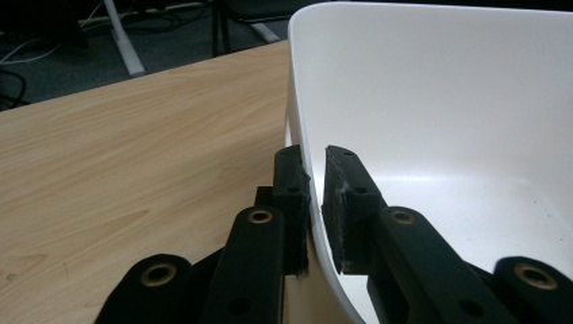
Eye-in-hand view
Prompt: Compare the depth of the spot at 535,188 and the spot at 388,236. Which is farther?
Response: the spot at 535,188

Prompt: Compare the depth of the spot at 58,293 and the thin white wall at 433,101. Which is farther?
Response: the thin white wall at 433,101

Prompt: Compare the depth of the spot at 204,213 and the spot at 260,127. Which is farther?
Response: the spot at 260,127

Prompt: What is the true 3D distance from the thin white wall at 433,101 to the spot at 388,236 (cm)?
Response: 19.8 centimeters

